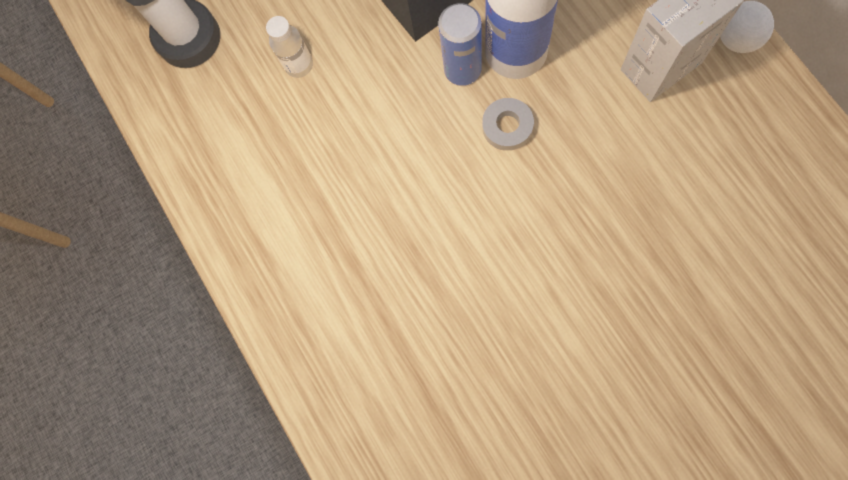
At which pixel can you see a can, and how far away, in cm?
(461, 43), 86.0 cm

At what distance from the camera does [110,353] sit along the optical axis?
1.639m

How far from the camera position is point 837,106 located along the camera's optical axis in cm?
93.4

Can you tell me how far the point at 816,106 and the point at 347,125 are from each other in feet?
2.093

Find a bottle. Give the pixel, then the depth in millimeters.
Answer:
(289, 47), 929 millimeters

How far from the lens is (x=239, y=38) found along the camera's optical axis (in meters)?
1.029

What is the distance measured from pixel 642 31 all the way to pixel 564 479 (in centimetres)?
56.0

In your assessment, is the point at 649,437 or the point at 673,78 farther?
the point at 673,78

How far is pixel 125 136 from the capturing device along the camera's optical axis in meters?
1.010

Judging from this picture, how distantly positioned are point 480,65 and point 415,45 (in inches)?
4.27

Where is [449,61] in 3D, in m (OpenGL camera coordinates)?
(0.034, 0.235, -0.918)

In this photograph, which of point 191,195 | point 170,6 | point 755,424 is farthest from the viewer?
point 191,195

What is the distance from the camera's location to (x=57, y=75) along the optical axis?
1.807m

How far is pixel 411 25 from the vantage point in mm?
962

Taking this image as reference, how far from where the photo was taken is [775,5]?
1.467 meters

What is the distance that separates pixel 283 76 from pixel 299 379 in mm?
433

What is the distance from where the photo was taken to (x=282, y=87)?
3.302 ft

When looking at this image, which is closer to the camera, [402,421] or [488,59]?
[402,421]

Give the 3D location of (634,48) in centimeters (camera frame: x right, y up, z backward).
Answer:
(27.1, 24.7, -89.8)
